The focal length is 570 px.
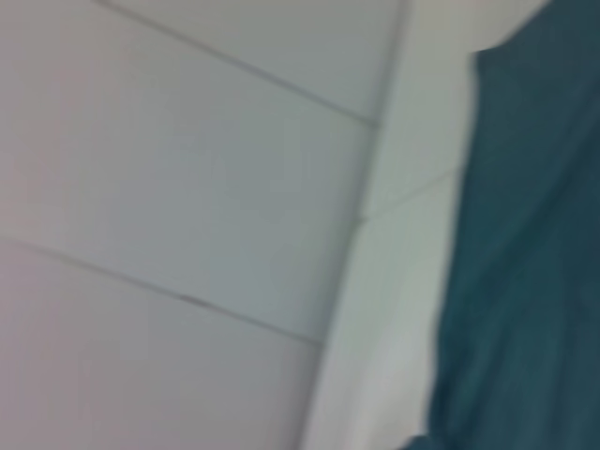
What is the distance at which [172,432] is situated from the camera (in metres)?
0.859

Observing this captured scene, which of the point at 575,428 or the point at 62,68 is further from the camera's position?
the point at 62,68

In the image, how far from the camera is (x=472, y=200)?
0.589 metres

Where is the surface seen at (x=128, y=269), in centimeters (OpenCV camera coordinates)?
(-26.9, 6.4, 87.0)

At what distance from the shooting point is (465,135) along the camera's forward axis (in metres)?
0.656

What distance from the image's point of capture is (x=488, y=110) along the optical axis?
61.9cm

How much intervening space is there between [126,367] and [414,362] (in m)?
0.467

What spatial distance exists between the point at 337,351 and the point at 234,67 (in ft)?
1.593

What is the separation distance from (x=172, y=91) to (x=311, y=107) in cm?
23.1

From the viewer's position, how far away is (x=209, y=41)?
933 mm

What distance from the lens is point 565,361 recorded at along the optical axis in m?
0.396

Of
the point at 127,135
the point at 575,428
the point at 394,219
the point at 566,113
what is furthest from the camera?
the point at 127,135

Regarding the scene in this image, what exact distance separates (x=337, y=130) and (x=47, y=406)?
62.0 centimetres

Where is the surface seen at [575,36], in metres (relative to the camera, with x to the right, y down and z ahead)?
(0.242, -0.172, 0.514)

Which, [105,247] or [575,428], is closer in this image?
[575,428]

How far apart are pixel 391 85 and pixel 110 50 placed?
47.1cm

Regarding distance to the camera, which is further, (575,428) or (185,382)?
(185,382)

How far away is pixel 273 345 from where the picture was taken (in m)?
0.906

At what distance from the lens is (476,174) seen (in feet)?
1.961

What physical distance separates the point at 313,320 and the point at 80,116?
18.96 inches

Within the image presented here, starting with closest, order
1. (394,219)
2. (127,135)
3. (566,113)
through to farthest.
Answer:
(566,113), (394,219), (127,135)

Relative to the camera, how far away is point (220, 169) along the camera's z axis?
0.915 meters

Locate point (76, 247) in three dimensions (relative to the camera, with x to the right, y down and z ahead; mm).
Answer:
(-343, 29, 857)
